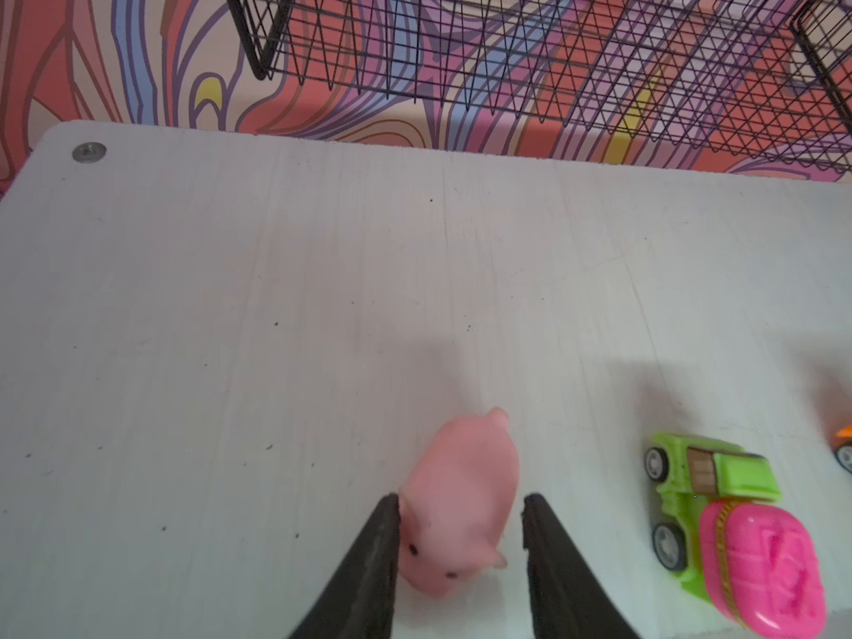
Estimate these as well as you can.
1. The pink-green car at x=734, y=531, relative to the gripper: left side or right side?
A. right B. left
A
